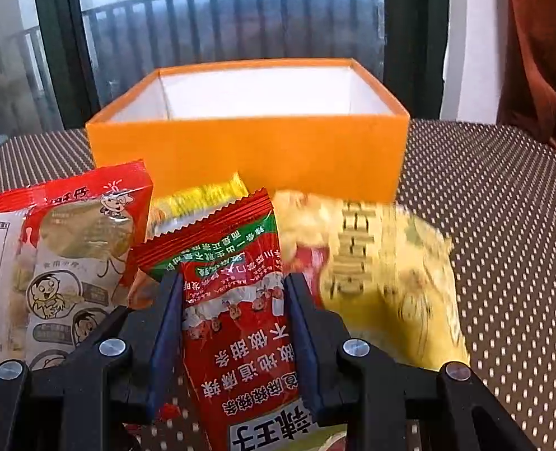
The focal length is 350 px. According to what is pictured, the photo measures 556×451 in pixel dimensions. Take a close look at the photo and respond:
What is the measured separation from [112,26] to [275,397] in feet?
2.790

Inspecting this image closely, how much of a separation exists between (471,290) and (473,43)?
0.510m

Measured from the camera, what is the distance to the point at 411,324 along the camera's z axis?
0.547 feet

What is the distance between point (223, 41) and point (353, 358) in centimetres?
76.3

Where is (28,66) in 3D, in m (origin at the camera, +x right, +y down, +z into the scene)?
(-0.696, -0.441, 0.709)

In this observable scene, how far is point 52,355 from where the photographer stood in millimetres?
92

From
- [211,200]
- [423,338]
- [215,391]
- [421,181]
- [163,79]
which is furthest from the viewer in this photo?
[163,79]

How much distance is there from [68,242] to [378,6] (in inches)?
30.25

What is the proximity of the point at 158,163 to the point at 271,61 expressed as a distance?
26.5 centimetres

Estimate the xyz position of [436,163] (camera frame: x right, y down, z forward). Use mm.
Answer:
(228, -82, 450)

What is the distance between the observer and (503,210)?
36.2 centimetres

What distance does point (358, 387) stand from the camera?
0.243ft

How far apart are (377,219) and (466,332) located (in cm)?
12.9

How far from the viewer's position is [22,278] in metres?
0.099

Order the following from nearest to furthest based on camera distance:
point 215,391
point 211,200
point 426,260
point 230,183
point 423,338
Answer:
point 215,391
point 423,338
point 426,260
point 211,200
point 230,183

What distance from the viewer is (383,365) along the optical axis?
7.6cm

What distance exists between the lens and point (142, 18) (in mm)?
643

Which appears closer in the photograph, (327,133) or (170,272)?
(170,272)

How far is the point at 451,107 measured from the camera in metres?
0.633

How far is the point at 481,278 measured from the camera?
28.2 cm

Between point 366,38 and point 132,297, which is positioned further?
point 366,38

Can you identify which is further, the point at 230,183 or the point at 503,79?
the point at 503,79

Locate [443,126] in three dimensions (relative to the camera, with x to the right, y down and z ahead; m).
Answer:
(0.300, -0.167, 0.546)
